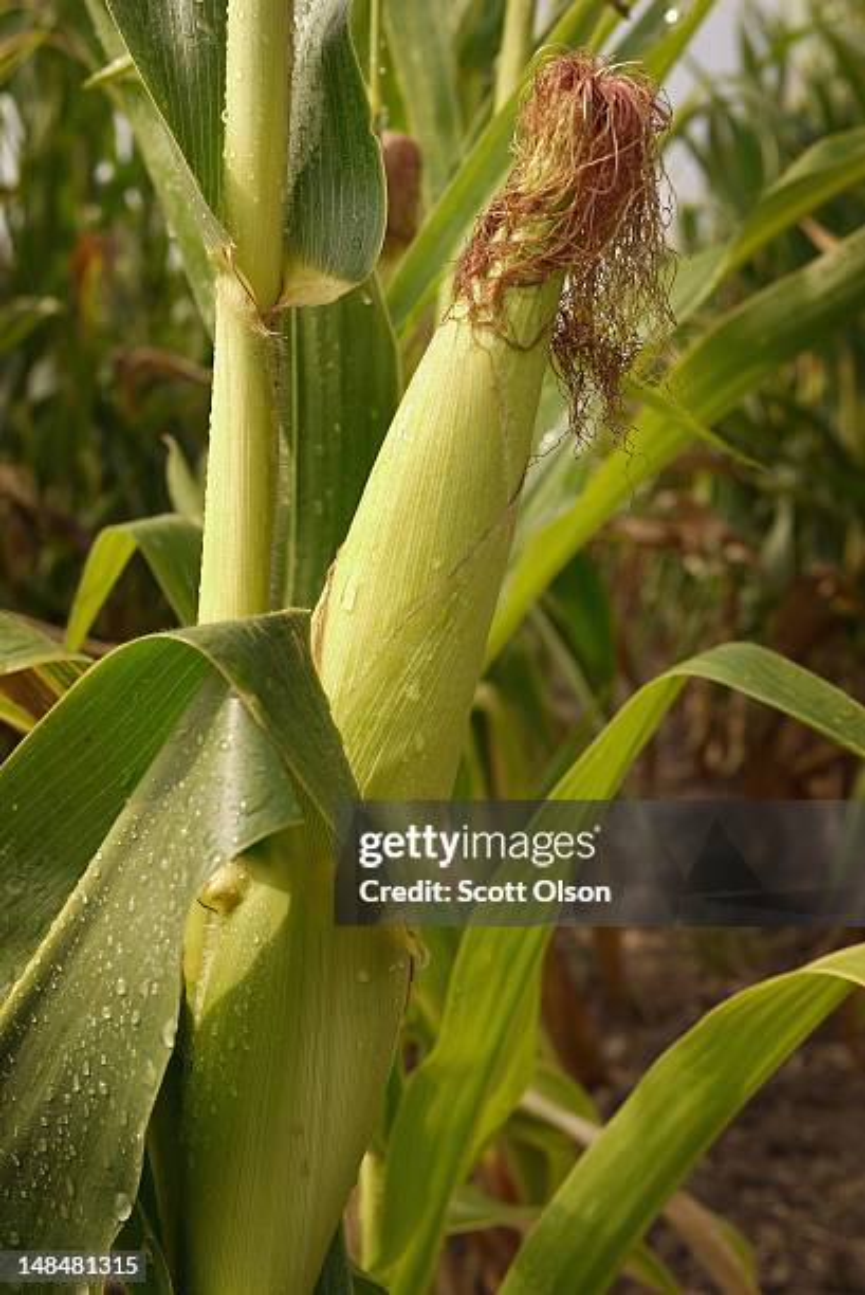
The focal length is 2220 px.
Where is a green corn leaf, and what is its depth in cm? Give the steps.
Position in the image: (333, 428)
Endpoints: (303, 606), (358, 288)
Span in the image = √((358 - 303)² + (606 - 288)²) = 323 px
Physical span ≈ 11.1 cm
Distance = focal length × physical span / span in the image = 2220 × 11.1 / 323 = 76.3 cm
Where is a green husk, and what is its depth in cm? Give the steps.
Position in the image: (432, 549)
Endpoints: (369, 794), (512, 290)
Span in the image = √((512 - 369)² + (794 - 290)²) = 524 px
Physical span ≈ 14.3 cm
Distance = focal length × physical span / span in the image = 2220 × 14.3 / 524 = 60.6 cm
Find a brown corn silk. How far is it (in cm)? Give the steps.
Position in the image: (582, 223)
Endpoints: (574, 430), (586, 58)
Span in the image = √((586 - 574)² + (430 - 58)²) = 372 px
Physical span ≈ 10.3 cm
Distance = focal length × physical span / span in the image = 2220 × 10.3 / 372 = 61.5 cm
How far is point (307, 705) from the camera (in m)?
0.57
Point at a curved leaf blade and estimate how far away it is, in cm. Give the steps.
Position in the image: (161, 559)
Endpoints: (72, 604), (199, 536)
Span in the image = √((199 - 72)² + (604 - 536)²) = 144 px
Physical span ≈ 5.2 cm
Distance = focal length × physical span / span in the image = 2220 × 5.2 / 144 = 80.2 cm
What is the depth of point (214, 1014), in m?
0.61
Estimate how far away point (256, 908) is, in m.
0.60
